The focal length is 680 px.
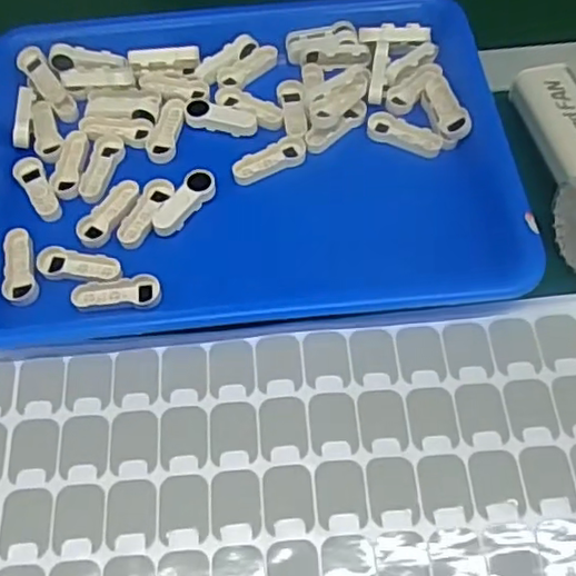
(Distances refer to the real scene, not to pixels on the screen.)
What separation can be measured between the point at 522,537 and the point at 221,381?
0.170 meters

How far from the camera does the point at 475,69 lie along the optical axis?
46.0cm

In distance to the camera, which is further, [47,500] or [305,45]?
[305,45]

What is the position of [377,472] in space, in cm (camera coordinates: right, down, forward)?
(4.6, 9.4, 34.6)

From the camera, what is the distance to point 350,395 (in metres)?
0.366

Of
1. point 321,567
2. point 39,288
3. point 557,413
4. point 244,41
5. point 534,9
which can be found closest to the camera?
point 321,567

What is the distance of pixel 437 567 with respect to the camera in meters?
0.324

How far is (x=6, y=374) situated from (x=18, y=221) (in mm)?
103

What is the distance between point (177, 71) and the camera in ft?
1.584

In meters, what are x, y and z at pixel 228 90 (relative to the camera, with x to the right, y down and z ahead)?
(-0.042, -0.138, 0.478)

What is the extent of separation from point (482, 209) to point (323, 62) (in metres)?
0.158

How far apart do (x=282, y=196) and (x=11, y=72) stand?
207 mm

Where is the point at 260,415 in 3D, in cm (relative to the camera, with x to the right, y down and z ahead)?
(-1.5, 6.8, 36.2)

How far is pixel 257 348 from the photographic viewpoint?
1.250 feet

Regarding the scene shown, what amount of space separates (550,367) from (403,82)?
0.715ft

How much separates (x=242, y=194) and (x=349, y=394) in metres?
0.151

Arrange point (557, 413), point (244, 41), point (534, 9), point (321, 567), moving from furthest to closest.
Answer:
point (534, 9) > point (244, 41) > point (557, 413) > point (321, 567)

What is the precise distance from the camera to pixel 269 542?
0.330 metres

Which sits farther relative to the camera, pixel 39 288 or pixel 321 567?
pixel 39 288

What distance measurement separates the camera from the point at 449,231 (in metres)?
0.422

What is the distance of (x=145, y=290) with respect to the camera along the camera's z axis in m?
0.403

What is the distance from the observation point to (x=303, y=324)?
39.5 centimetres

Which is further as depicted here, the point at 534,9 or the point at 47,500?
the point at 534,9
